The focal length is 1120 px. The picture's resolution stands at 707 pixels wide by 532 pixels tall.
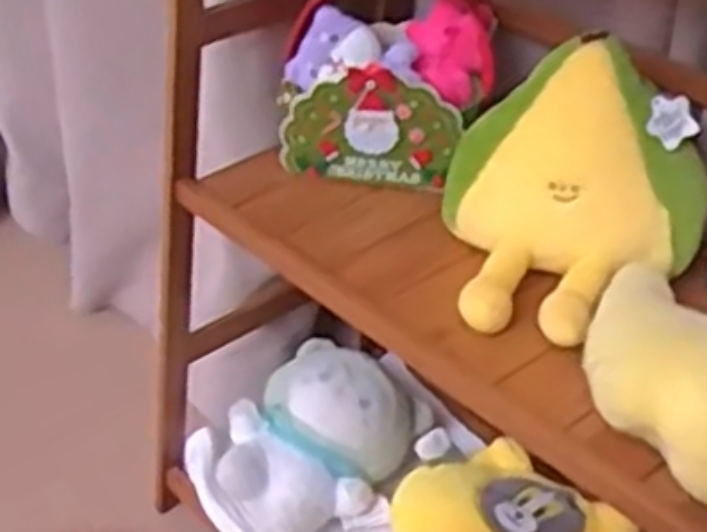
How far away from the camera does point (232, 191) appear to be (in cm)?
103.0

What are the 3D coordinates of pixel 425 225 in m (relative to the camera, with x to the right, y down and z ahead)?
(0.060, -0.034, 0.946)

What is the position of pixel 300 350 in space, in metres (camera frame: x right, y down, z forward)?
(-0.057, 0.091, 1.214)

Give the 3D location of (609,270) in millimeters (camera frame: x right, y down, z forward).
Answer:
(190, 3, 854)

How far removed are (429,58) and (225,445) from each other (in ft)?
1.478

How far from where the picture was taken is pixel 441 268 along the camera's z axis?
35.27 inches

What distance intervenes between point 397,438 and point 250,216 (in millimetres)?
300

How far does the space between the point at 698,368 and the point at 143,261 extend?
0.834m

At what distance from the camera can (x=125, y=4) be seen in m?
1.354

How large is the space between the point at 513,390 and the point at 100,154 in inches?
30.99

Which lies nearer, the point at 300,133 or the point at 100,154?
the point at 300,133

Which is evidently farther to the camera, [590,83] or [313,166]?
[313,166]

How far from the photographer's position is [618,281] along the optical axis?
81.6cm

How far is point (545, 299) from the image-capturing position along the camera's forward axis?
85.6 cm

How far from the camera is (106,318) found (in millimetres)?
1475

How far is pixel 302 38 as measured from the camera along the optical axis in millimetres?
986

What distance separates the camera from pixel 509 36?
1009 millimetres

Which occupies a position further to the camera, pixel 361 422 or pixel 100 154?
pixel 100 154

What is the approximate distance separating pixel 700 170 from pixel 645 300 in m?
0.177

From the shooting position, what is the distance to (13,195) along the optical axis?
1589 mm

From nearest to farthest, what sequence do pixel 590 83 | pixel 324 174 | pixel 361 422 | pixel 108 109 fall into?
pixel 590 83, pixel 324 174, pixel 361 422, pixel 108 109

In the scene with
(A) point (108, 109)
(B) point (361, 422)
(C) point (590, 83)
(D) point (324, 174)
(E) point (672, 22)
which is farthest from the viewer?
(A) point (108, 109)

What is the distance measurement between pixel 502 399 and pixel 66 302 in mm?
883
